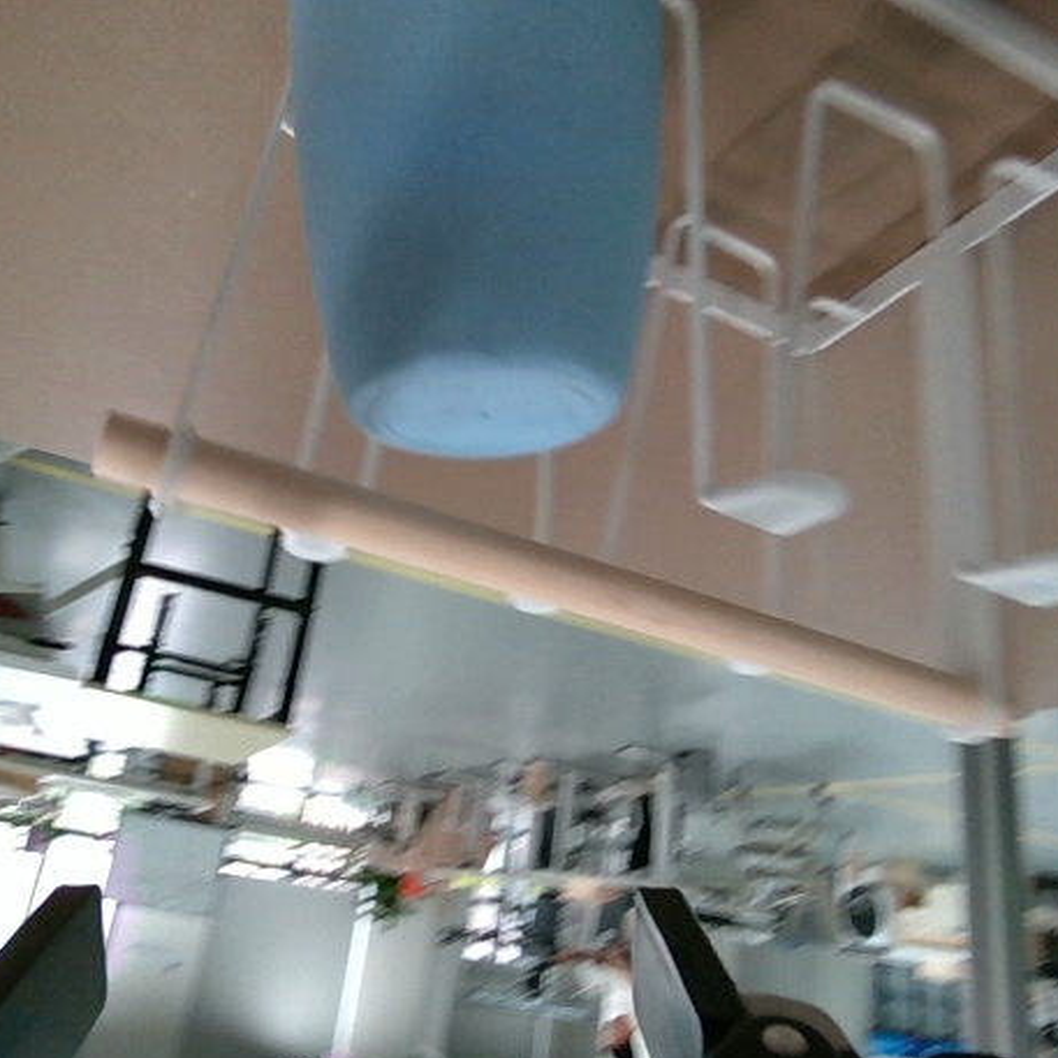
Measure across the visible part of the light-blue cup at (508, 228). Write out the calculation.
Physical span ≈ 6.9 cm
Edge pixels: (306, 228), (651, 228)
Span in the image = 651 − 306 = 345 px
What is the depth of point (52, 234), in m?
0.390
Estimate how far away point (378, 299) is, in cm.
16.4
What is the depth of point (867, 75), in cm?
25.8
